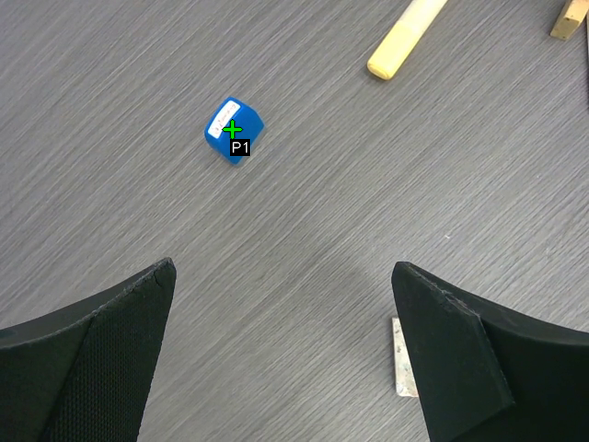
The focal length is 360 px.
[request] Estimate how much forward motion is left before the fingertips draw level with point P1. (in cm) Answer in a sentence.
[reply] Moving straight along its axis, the tool tip reaches the level of point P1 after 14.2 centimeters.
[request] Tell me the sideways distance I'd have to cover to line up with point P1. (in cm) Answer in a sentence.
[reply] With respect to the gripper tips, the lateral displacement of point P1 is 4.2 centimeters to the left.
